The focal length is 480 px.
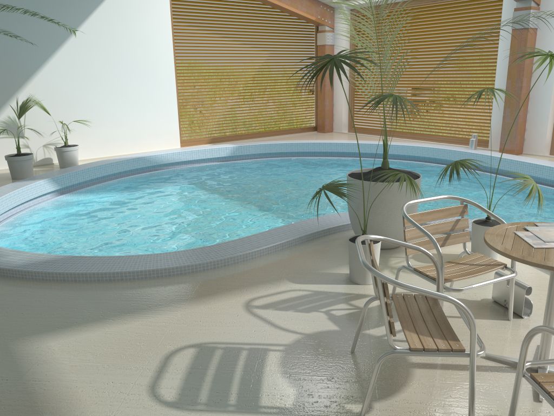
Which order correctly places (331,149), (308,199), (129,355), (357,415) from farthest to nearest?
1. (331,149)
2. (308,199)
3. (129,355)
4. (357,415)

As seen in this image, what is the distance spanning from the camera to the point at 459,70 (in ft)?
33.2

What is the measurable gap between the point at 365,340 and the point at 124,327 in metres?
1.52

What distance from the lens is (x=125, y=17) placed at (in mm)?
9151

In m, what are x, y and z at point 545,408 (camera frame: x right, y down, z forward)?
(1.27, 0.95, 2.27)

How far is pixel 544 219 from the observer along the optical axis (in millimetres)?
5912

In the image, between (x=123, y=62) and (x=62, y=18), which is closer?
(x=62, y=18)

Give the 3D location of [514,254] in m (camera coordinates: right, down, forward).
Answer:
(1.10, 0.21, 2.22)

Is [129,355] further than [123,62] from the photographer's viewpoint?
No

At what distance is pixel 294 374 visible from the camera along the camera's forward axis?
256cm

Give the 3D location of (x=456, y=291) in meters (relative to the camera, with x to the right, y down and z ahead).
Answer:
(1.02, 0.47, 2.71)

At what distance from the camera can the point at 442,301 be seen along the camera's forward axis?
2.75 meters

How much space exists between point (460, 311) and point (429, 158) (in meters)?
7.62

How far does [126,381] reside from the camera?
2.54m

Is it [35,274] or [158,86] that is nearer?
[35,274]

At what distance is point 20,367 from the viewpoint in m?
2.67

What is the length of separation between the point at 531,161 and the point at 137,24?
24.8 feet

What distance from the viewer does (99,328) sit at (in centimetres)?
307

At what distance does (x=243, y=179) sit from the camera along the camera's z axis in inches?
336

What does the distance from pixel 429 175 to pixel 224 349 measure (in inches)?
259

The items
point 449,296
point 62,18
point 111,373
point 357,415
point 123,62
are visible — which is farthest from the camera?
point 123,62

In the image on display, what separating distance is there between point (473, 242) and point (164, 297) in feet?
8.30

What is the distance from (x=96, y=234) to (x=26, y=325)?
269cm
